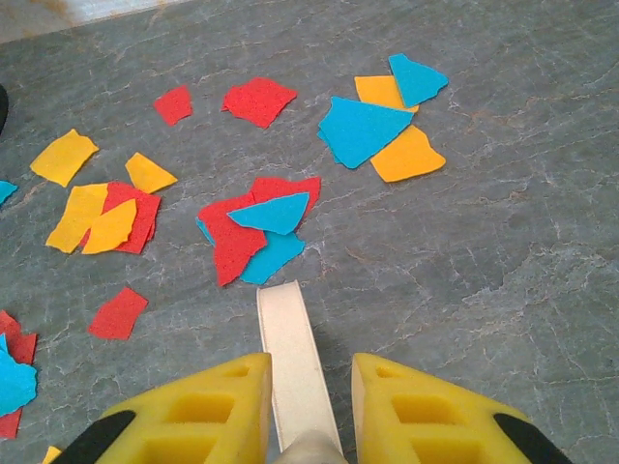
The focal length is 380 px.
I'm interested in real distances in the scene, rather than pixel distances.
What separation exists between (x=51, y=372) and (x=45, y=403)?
0.022 m

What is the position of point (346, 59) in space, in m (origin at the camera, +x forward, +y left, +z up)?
(0.381, -0.034, 0.172)

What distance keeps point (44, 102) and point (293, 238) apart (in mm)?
381

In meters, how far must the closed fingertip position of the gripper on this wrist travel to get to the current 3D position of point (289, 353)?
0.071

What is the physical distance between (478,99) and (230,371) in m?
0.328

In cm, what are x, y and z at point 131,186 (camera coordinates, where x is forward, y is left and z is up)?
(36.3, 17.6, 4.1)

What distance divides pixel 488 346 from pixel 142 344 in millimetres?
250

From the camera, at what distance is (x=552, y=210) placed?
272mm

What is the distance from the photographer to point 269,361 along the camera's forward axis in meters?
0.087

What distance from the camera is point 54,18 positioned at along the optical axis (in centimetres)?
51.7

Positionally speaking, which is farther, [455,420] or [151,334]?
[151,334]

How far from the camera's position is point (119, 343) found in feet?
0.968

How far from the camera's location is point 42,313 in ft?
1.056

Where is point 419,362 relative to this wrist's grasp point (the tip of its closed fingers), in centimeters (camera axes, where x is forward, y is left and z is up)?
(15.3, -6.9, -5.2)

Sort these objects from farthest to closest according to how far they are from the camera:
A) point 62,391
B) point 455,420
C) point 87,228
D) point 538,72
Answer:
1. point 87,228
2. point 538,72
3. point 62,391
4. point 455,420

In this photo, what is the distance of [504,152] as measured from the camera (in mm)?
300

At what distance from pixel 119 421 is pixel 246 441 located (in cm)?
2.1

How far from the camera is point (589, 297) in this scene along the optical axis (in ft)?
0.794

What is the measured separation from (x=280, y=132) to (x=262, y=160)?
3.4 centimetres

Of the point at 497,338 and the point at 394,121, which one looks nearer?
the point at 497,338

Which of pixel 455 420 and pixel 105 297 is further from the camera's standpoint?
pixel 105 297

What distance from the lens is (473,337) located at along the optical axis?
0.806 feet

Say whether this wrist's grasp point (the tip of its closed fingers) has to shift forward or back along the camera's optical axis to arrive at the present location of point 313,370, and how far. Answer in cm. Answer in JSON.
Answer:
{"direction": "forward", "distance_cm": 6.4}

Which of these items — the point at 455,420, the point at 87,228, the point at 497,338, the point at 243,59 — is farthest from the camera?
the point at 243,59

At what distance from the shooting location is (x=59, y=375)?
293mm

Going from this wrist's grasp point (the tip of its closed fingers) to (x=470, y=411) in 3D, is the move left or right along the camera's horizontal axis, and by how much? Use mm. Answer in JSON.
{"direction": "right", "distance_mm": 27}

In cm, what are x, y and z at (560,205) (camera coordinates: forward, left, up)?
(27.2, -17.9, 1.7)
